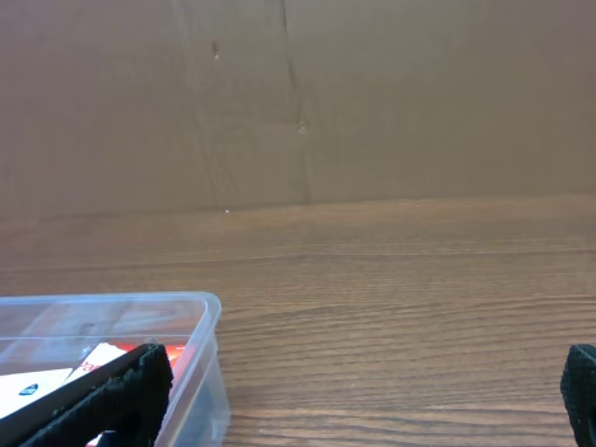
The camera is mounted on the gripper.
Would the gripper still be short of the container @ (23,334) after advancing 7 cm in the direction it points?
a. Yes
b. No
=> a
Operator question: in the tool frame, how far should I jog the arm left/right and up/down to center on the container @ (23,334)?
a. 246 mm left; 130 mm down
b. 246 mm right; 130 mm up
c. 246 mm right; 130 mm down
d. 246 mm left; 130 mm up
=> a
